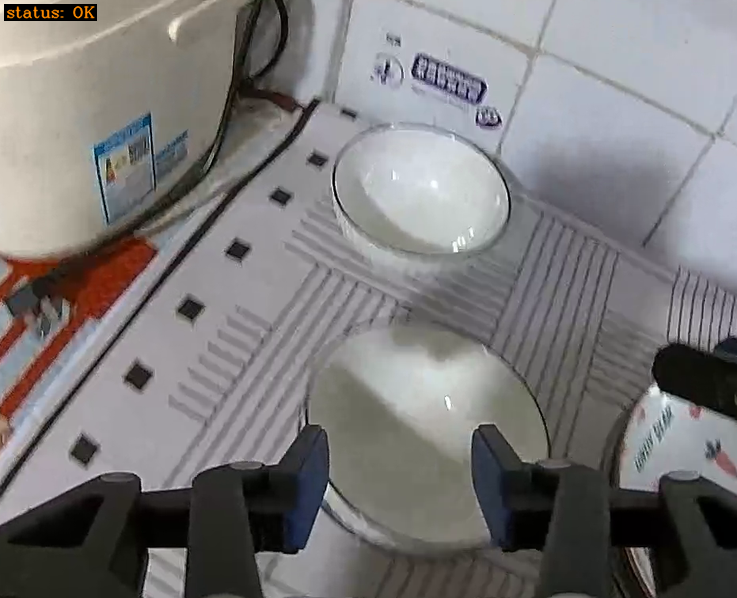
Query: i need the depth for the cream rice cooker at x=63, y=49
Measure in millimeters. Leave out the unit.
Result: 250
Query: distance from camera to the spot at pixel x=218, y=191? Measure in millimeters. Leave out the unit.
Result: 424
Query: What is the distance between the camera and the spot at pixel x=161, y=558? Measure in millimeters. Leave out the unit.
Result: 277
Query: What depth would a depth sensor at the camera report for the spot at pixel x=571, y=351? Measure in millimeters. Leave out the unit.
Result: 395
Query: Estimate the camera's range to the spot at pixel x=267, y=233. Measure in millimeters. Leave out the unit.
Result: 412
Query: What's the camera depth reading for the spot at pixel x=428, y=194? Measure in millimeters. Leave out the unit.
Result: 428
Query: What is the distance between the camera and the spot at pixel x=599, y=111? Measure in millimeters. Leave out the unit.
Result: 413
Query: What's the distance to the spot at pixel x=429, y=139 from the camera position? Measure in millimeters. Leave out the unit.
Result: 414
